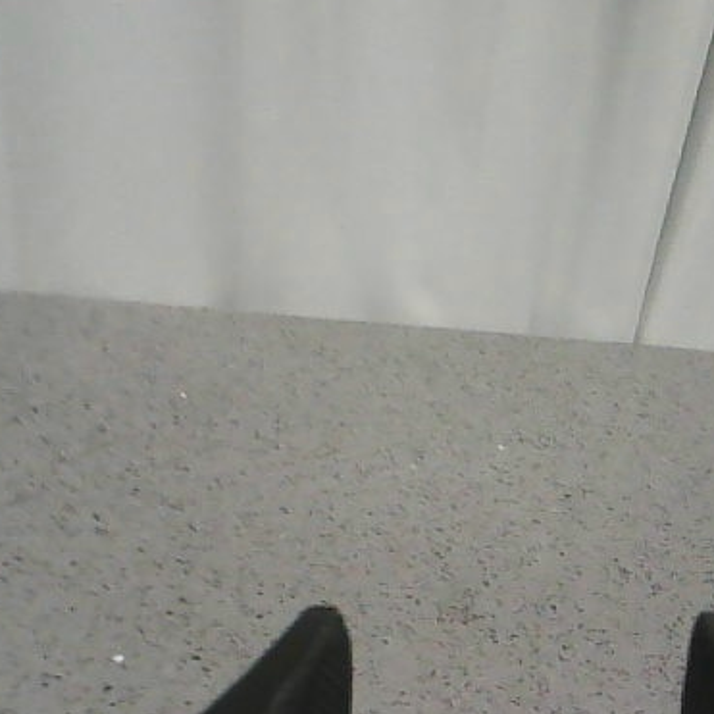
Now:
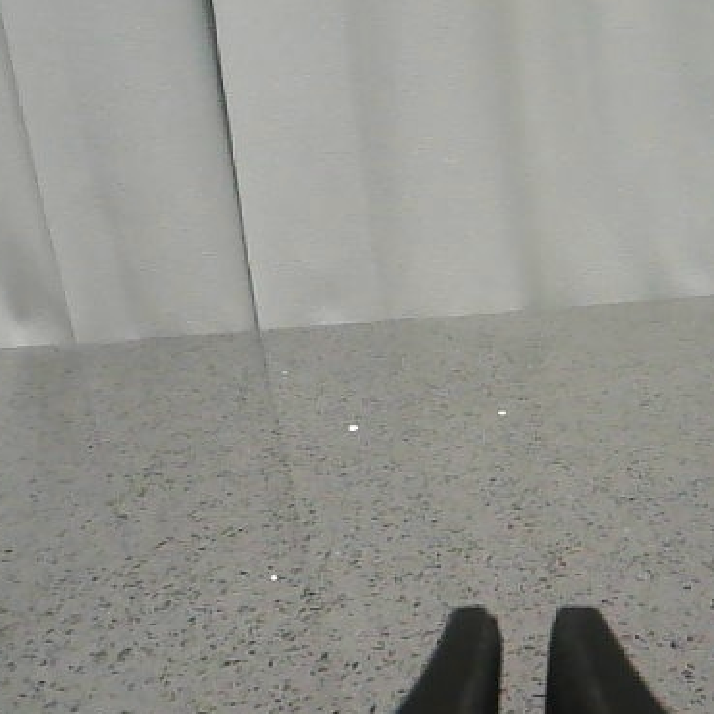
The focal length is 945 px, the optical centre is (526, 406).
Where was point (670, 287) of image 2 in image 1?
[392, 306]
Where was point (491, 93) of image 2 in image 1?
[200, 43]
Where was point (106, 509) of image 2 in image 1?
out of view
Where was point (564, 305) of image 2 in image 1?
[264, 305]
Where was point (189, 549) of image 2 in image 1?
out of view
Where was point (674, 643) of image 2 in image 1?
out of view
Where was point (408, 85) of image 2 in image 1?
[82, 11]
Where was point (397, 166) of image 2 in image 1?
[56, 109]
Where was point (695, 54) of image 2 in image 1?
[464, 60]
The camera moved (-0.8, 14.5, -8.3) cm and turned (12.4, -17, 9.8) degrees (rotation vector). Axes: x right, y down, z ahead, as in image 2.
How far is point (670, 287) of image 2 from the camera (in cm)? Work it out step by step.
In image 1: (392, 306)
Lens distortion: small
With the camera's turn undone = (392, 306) rotated by (-12.4, 17, -9.8) degrees = (677, 512)
Parallax in y = 512 − 287 = 225 px
Pixels from centre = 512 − 406 = 106 px
Depth = (focal length × move down − pixels from centre × move ahead) ÷ parallax = (945 × 14.5 − 106 × (-8.3)) ÷ 225 = (13702.5 − (-879.8)) ÷ 225 = 14582.3 ÷ 225 = 64.8 cm
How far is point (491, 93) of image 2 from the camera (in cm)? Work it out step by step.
In image 1: (200, 43)
Lens distortion: small
With the camera's turn undone = (200, 43) rotated by (-12.4, 17, -9.8) degrees = (467, 308)
Parallax in y = 308 − 93 = 215 px
Pixels from centre = 308 − 406 = -98 px
Depth = (focal length × move down − pixels from centre × move ahead) ÷ parallax = (945 × 14.5 − (-98) × (-8.3)) ÷ 215 = (13702.5 − 813.4) ÷ 215 = 12889.1 ÷ 215 = 59.9 cm
